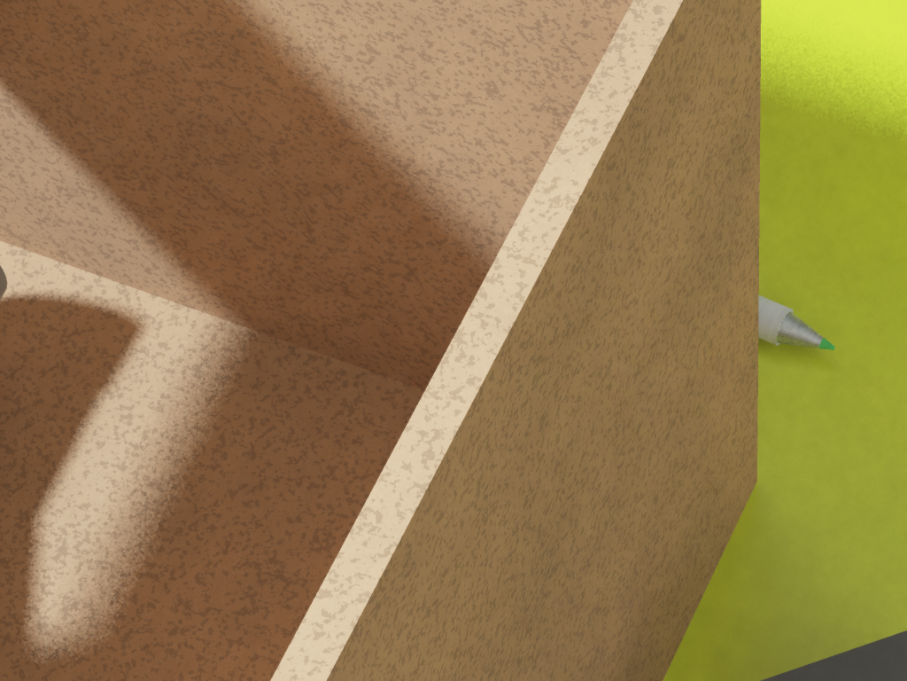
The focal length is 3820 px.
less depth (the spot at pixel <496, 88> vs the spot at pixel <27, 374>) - the spot at pixel <496, 88>
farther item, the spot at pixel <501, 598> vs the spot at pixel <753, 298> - the spot at pixel <753, 298>
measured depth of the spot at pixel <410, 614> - 635 mm
